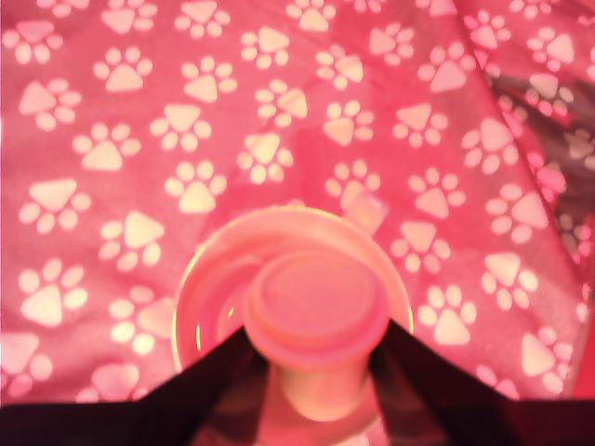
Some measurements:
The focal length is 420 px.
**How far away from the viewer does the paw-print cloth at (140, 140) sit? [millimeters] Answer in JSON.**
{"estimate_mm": 240}

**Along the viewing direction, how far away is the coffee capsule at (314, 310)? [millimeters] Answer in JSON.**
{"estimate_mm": 96}

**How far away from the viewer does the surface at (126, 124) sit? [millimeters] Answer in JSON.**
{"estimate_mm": 242}

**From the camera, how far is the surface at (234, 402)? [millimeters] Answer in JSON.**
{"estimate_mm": 88}

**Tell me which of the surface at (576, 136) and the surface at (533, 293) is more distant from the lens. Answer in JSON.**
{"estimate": "surface at (576, 136)"}

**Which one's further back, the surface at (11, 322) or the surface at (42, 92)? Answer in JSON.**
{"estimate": "surface at (42, 92)"}

